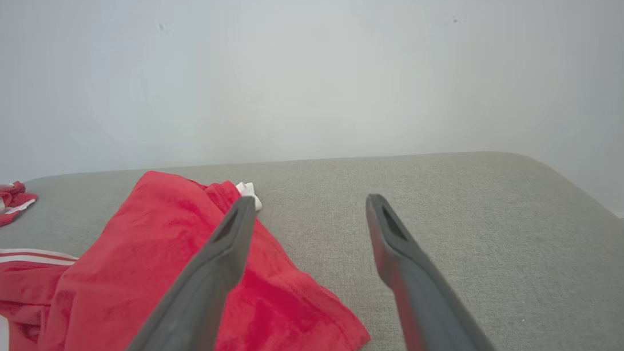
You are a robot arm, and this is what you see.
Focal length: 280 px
The spot at pixel [96, 33] appears at a camera distance of sixty-one centimetres.
In camera coordinates, the spot at pixel [193, 92] has a depth of sixty-four centimetres.
The distance from the spot at pixel [193, 92] to the spot at pixel [35, 125] is forty-five centimetres.
Looking through the camera, the spot at pixel [507, 224] is about thirty centimetres away.
Looking through the camera, the spot at pixel [118, 113] is about sixty-eight centimetres away.
The distance from the camera to the spot at pixel [536, 114] comes out to fifty-seven centimetres.
